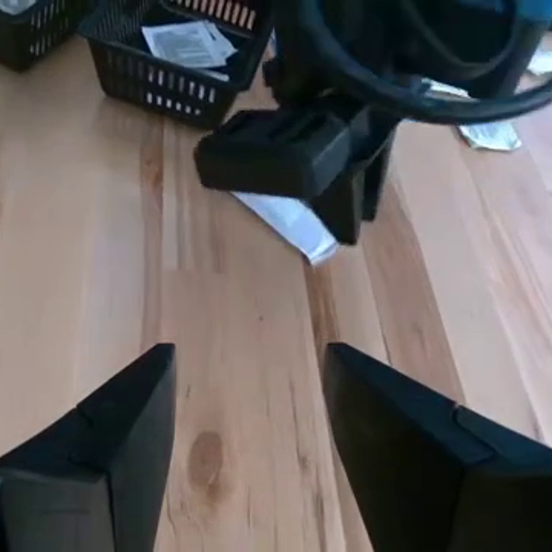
Q1. What is the distance between the camera and the packet @ x=290, y=226? Round it. Say it as you would aloud.
A1. Thirteen inches

Q2. Which side would I find the packet @ x=290, y=226 on relative to my fingers, left or right?
A2. Right

